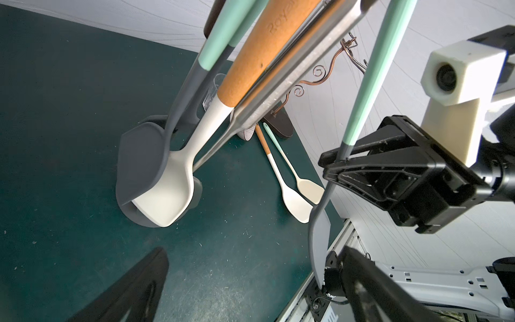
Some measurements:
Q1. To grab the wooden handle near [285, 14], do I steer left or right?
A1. right

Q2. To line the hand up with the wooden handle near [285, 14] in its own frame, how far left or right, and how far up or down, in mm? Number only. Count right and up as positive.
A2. [15, 106]

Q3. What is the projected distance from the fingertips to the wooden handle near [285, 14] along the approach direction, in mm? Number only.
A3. 47

